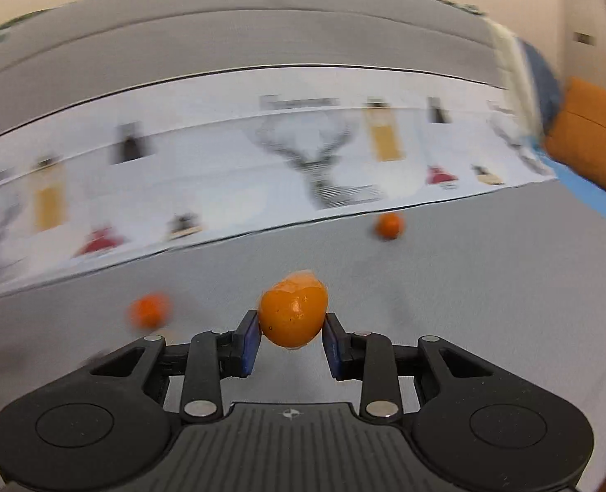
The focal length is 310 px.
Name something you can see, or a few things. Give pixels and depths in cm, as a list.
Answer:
- orange fruit (293,315): 12.1 cm

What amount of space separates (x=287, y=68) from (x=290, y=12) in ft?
0.403

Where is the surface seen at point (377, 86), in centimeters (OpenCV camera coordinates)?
(14.4, -30.6, 52.2)

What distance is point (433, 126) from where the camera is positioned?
1.859 feet

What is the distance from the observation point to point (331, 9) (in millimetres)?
463

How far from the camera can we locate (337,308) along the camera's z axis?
0.967 feet

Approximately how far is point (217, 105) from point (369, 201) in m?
0.289

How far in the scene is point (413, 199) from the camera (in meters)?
0.492

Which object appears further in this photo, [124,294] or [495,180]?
[495,180]

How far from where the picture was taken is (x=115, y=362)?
72 mm

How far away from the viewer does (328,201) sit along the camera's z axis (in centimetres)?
47.9

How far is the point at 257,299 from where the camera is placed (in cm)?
30.7

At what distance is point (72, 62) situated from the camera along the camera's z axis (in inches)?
13.03

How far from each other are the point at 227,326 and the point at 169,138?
316mm

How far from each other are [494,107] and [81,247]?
3.117 ft

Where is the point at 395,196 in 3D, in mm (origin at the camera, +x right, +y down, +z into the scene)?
(157, -84, 501)

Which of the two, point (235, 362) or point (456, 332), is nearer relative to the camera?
point (235, 362)

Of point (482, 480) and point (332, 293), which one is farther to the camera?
point (332, 293)
